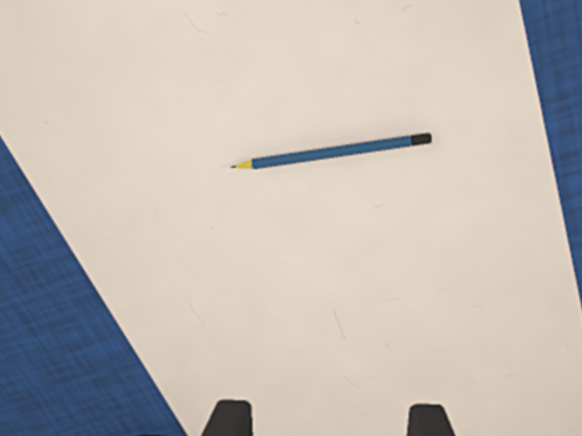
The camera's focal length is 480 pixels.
Looking at this photo, what's the depth of the pen @ column 336, row 152, in centimetres? No need to be exact. Reply in plain English.

The pen @ column 336, row 152 sits about 31cm away.

Tell me: the spot at column 278, row 386 or the spot at column 575, row 263, which is nearer the camera? Reply in plain English.

Looks like the spot at column 575, row 263.

I'd like the distance from the camera to the spot at column 336, row 310. Answer in centimetres. No need to be exact. Reply in plain English.

Maybe 36cm.

